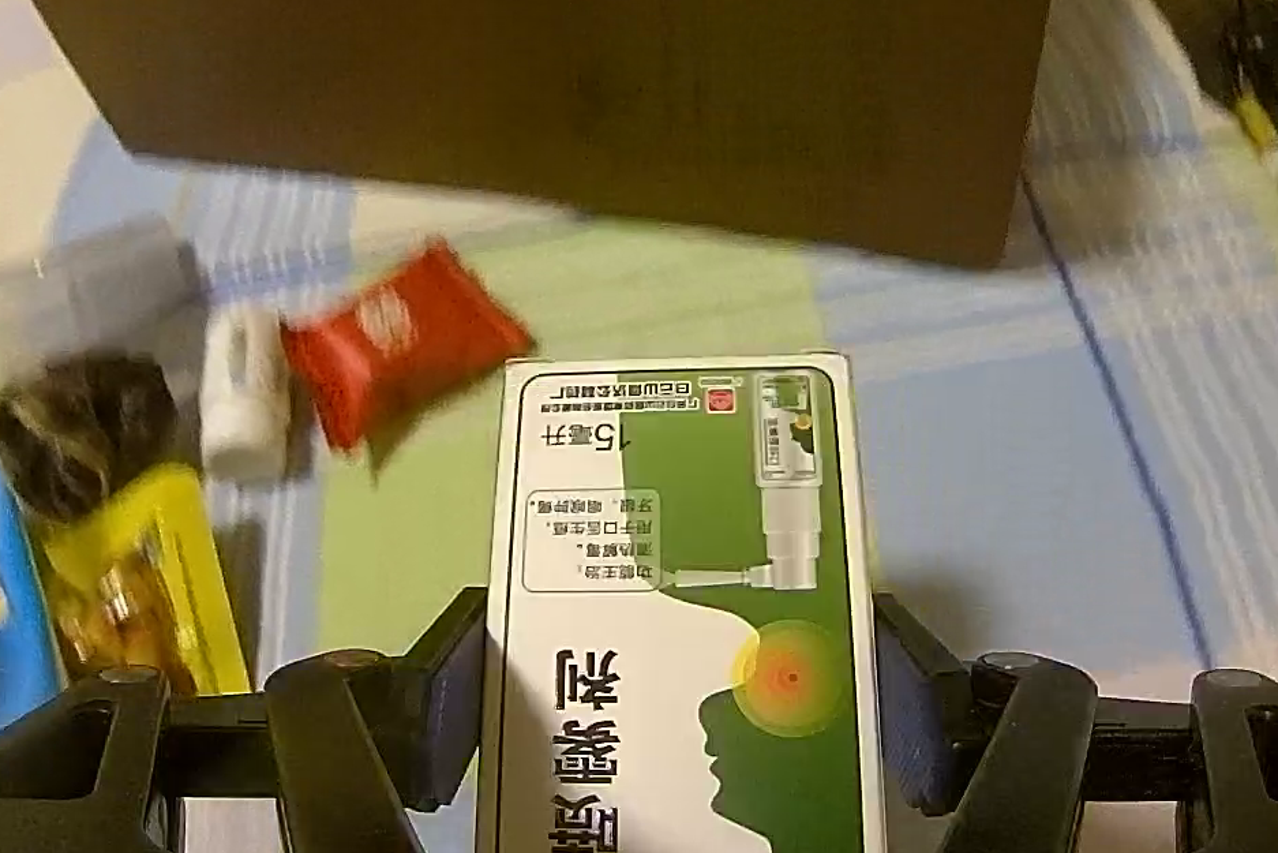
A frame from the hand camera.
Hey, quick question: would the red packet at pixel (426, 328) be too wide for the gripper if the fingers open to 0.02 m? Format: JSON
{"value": true}
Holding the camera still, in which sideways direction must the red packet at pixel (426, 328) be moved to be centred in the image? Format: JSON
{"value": "right"}
